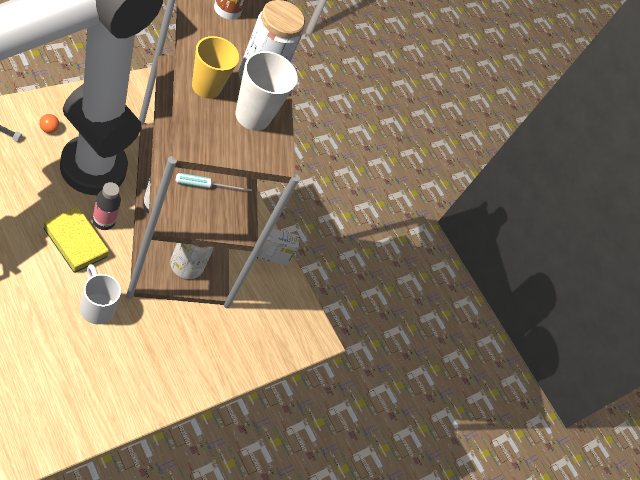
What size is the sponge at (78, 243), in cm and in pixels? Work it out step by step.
Actual size ≈ 11.9 cm
Edge pixels: (59, 214), (92, 263)
Size in the image = √((92 - 59)² + (263 - 214)²) = 59 px
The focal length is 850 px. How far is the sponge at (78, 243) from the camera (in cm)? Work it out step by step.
Distance from the camera = focal length · actual size / size in the image = 850 · 11.9 / 59 = 171.4 cm
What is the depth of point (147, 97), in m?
1.75
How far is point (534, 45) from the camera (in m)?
3.87
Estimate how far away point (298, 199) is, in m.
3.00
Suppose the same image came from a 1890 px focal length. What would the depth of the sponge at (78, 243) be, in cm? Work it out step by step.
Distance from the camera = focal length · actual size / size in the image = 1890 · 11.9 / 59 = 381.2 cm
